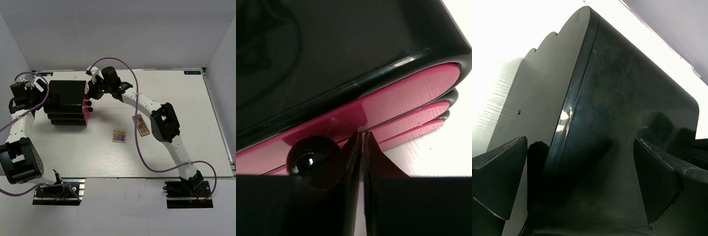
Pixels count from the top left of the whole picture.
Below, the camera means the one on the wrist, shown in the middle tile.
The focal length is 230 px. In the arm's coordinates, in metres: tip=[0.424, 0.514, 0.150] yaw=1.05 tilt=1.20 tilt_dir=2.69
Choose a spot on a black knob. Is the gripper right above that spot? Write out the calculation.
Black knob: at (310, 158)
Where the gripper would land: (363, 137)
Gap right in the picture ≈ -0.019 m
Gap up in the picture ≈ -0.017 m
Picture right, in the arm's axes = (cos(yaw), sin(yaw)) = (cos(1.05), sin(1.05)) = (0.498, 0.867)
Picture up, in the arm's axes = (-sin(yaw), cos(yaw)) = (-0.867, 0.498)
Move = gap right · picture right + gap up · picture up = -0.019 · (0.498, 0.867) + (-0.017) · (-0.867, 0.498) = (0.005, -0.025) m
Goal = tip + move = (0.424, 0.514) + (0.005, -0.025) = (0.429, 0.489) m
Distance to move = √(0.005² + (-0.025)²) = 0.025 m
Lined up (within 0.02 m)? 0.025 ≥ 0.02, so no
